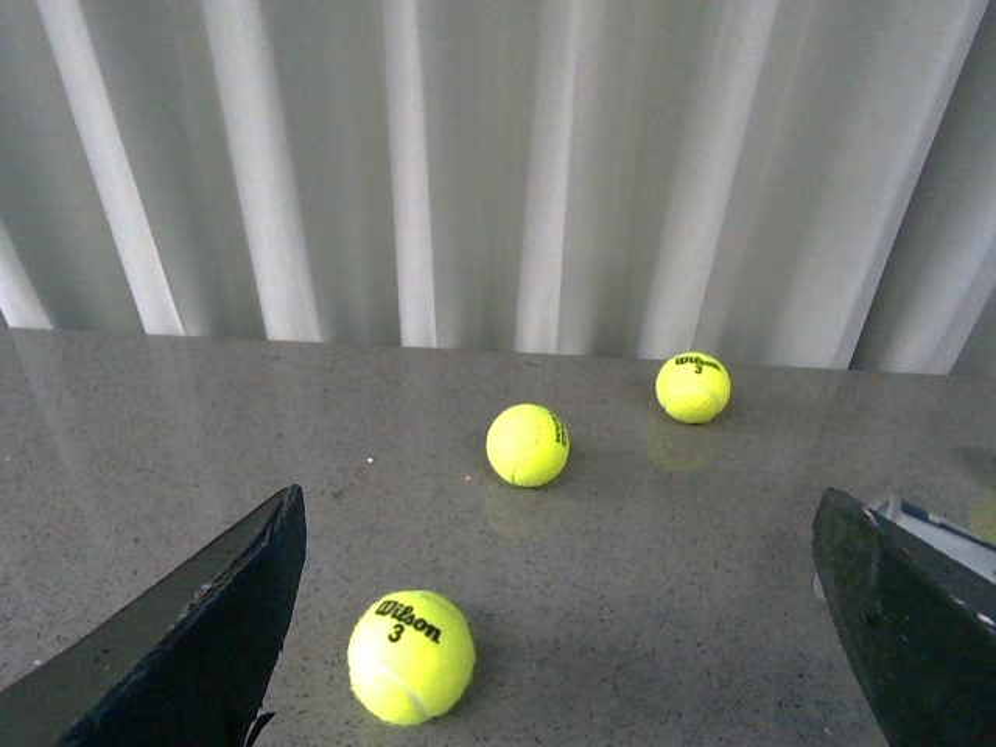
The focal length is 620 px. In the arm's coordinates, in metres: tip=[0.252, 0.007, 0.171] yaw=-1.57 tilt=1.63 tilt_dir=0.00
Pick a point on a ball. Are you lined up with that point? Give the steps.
Ball: pixel (410, 657)
Where the gripper would land if lowered straight down: below the picture
Offset right in the picture ≈ -0.047 m
Offset up in the picture ≈ 0.136 m
Picture right, in the arm's axes = (cos(yaw), sin(yaw)) = (cos(-1.57), sin(-1.57)) = (0.001, -1.000)
Picture up, in the arm's axes = (-sin(yaw), cos(yaw)) = (1.000, 0.001)
Move = offset right * picture right + offset up * picture up = -0.047 * (0.001, -1.000) + 0.136 * (1.000, 0.001) = (0.136, 0.047) m
New position = tip + move = (0.252, 0.007) + (0.136, 0.047) = (0.388, 0.054) m
Distance to move = sqrt(0.136^2 + 0.047^2) = 0.144 m
Lined up (within 0.02 m)? 0.144 >= 0.02, so no
